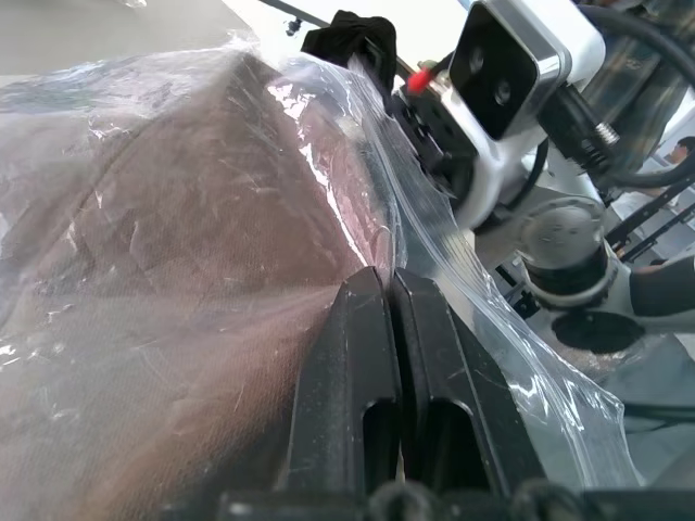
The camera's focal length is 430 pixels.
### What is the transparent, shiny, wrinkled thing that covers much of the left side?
It is a clear plastic bag.

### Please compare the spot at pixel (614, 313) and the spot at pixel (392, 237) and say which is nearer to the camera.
the spot at pixel (392, 237)

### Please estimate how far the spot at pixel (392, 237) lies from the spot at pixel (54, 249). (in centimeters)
~8.6 centimeters

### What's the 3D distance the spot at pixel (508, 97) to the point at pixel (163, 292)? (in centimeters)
~12.8 centimeters

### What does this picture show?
A black two-fingered gripper pinches a clear plastic bag with something brown inside, while a robot arm with a camera mounted on it is visible at the upper right.

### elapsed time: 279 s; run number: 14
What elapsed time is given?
279 s

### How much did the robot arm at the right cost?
I can't tell its price from the photo.

